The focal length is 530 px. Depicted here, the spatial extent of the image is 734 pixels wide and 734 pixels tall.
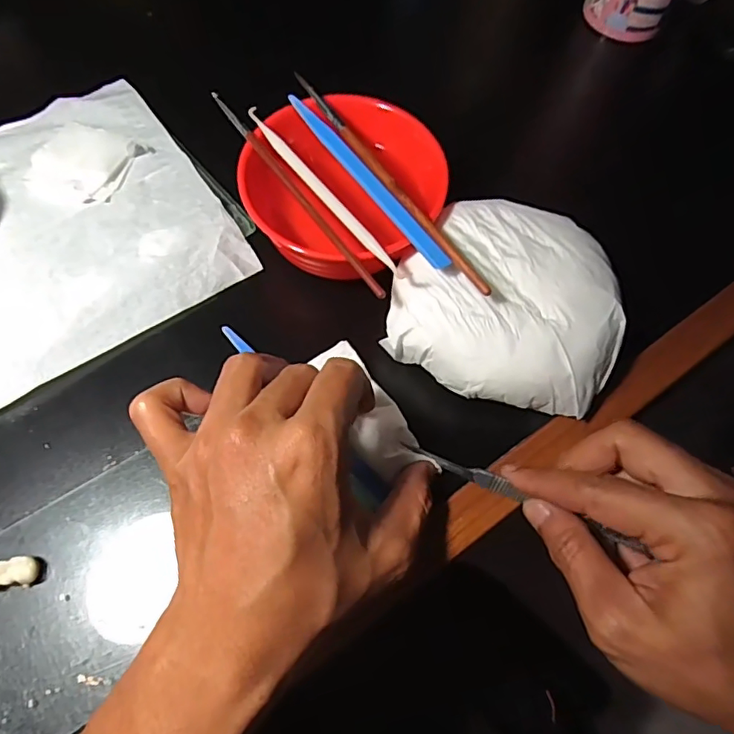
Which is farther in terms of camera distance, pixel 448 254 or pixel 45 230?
pixel 45 230

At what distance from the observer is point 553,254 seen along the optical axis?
287 millimetres

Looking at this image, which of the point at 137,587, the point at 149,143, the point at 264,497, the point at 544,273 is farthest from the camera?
the point at 149,143

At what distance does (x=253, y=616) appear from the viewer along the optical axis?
18.3cm

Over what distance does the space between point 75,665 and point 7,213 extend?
0.858 ft

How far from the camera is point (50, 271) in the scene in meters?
0.299

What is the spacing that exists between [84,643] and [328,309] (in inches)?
9.03

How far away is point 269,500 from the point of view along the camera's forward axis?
18.9 centimetres

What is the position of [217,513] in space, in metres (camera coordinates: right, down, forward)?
(-0.057, 0.056, 0.195)

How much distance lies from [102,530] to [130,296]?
13.1 cm

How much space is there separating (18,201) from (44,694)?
0.275m

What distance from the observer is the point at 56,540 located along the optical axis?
0.807ft

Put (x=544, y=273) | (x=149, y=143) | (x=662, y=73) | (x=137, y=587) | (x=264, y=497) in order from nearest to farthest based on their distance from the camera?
1. (x=264, y=497)
2. (x=137, y=587)
3. (x=544, y=273)
4. (x=149, y=143)
5. (x=662, y=73)

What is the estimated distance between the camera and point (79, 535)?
9.73 inches

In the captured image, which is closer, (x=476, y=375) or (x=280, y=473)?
(x=280, y=473)

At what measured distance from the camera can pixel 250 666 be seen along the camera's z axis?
0.179 m

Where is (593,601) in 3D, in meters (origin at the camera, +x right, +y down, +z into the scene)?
(0.096, 0.100, 0.223)

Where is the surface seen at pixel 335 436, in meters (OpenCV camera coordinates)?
(-0.012, 0.026, 0.198)

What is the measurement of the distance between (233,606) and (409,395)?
0.533 ft

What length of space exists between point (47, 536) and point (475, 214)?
0.277 m

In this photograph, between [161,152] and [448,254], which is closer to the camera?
[448,254]

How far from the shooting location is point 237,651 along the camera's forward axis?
0.587 feet

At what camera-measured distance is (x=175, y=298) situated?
1.000 ft
